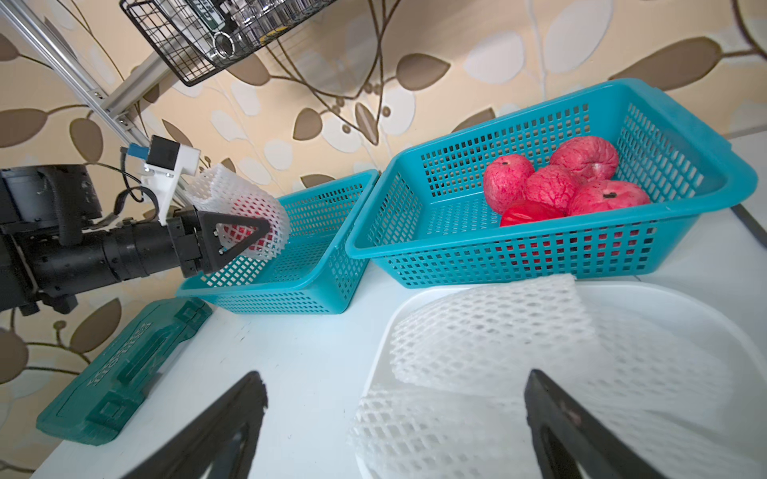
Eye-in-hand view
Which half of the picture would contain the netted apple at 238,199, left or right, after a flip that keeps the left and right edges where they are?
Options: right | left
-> left
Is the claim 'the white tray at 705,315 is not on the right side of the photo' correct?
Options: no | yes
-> no
